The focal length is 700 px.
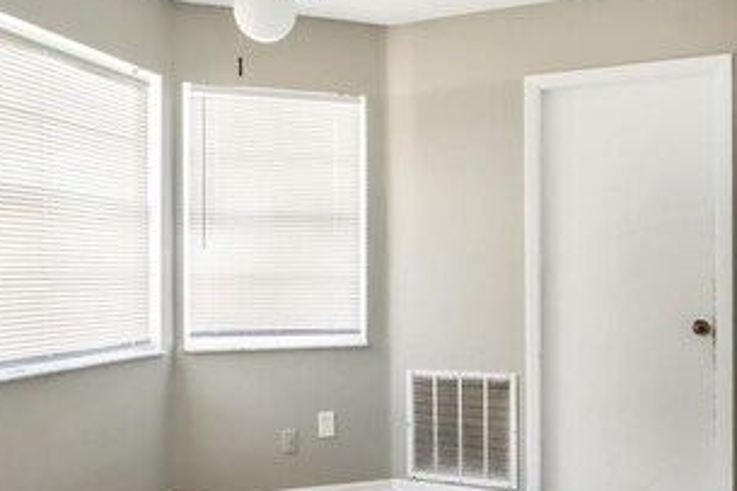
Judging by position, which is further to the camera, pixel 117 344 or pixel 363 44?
pixel 363 44

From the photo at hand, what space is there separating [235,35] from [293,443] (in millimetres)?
2124

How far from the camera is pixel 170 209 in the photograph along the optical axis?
3472 mm

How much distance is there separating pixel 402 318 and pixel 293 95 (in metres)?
1.32

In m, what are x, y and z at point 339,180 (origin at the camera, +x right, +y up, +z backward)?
(-0.16, 0.35, -3.80)

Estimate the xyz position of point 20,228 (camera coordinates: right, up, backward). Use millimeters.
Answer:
(-1342, 63, -2671)

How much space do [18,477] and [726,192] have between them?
3.19m

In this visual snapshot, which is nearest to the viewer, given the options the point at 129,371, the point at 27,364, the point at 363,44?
the point at 27,364

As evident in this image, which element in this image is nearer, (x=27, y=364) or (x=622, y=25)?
(x=27, y=364)

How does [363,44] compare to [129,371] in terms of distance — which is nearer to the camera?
[129,371]

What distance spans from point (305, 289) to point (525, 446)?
1.38 metres

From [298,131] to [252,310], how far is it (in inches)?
38.3

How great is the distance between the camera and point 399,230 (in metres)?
3.83

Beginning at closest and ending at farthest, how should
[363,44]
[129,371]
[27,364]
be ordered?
[27,364]
[129,371]
[363,44]

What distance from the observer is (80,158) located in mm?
2977

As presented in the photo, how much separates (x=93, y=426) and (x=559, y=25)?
289 centimetres

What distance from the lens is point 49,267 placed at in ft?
9.19

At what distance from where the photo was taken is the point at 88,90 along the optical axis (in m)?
3.03

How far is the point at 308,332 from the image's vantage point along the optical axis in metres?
3.75

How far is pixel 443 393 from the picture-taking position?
372 centimetres

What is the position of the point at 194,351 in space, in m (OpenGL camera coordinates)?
(-0.88, -0.54, -3.49)

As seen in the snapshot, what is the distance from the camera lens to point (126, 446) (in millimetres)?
3148

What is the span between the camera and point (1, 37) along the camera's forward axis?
8.61ft
